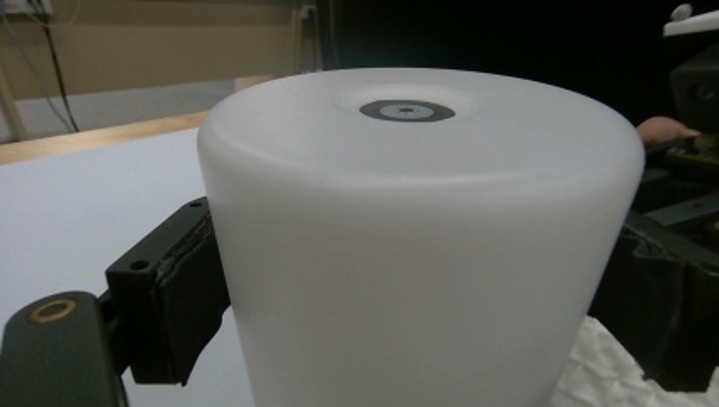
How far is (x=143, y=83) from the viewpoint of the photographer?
142.5 centimetres

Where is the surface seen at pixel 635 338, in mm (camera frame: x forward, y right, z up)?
(75, 57, -28)

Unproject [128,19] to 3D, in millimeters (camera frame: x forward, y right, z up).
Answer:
(1300, -824, 656)

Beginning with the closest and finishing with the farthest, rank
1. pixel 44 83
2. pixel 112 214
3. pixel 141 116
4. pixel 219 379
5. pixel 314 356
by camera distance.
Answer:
1. pixel 314 356
2. pixel 219 379
3. pixel 112 214
4. pixel 44 83
5. pixel 141 116

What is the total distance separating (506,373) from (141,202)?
29.6 cm

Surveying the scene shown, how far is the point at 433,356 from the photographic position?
0.189ft

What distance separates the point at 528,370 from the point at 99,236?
0.907 ft

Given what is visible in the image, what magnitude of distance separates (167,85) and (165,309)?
1.68 metres

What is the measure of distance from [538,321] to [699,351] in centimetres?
3.5

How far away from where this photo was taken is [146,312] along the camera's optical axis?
0.07 meters

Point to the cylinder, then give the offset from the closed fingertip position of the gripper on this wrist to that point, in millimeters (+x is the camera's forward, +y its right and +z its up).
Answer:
(424, 255), offset (-63, -1, -5)

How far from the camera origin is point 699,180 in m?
0.15

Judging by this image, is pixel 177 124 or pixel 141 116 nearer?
pixel 177 124

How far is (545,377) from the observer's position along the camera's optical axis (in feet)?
0.23

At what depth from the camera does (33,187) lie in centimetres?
28.3

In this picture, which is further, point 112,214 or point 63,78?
point 63,78

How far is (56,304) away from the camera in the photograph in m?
0.06

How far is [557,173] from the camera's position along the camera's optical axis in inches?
1.92
